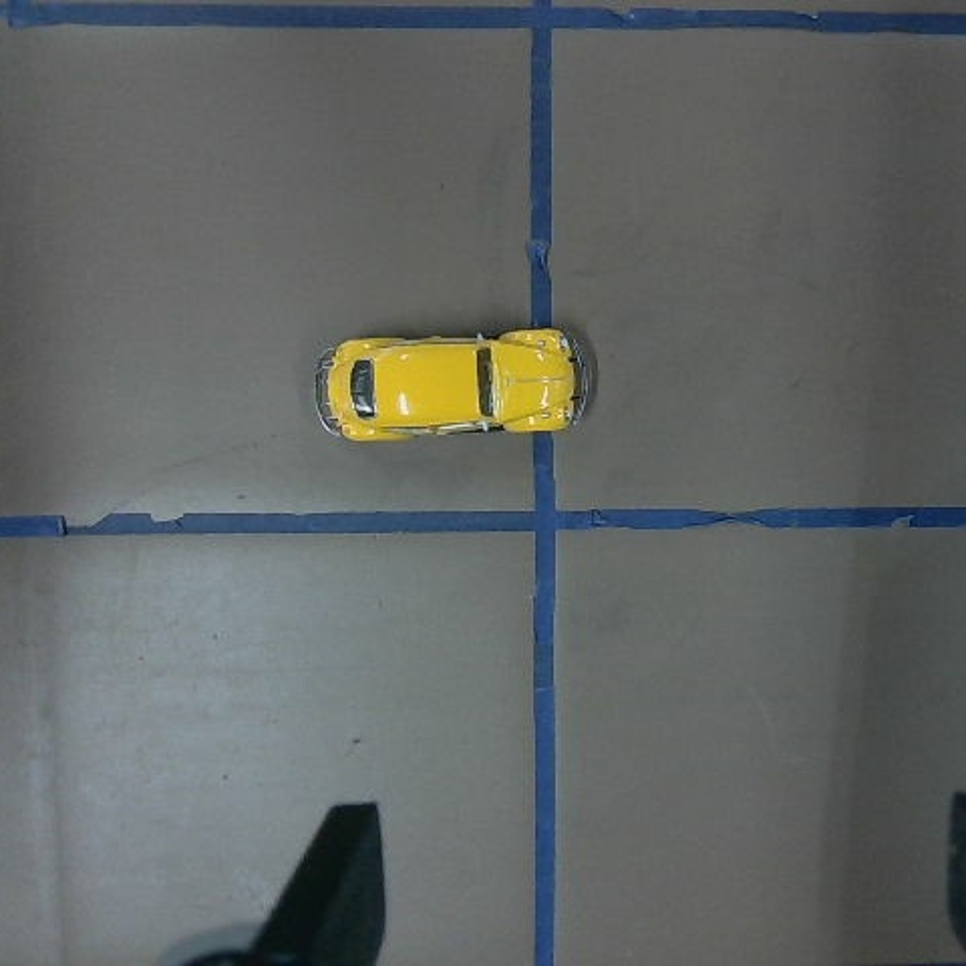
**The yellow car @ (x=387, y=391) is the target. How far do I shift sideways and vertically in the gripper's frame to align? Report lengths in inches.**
left by 4.1 in, then up by 3.0 in

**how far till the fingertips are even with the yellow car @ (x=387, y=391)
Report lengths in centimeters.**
26.4 cm

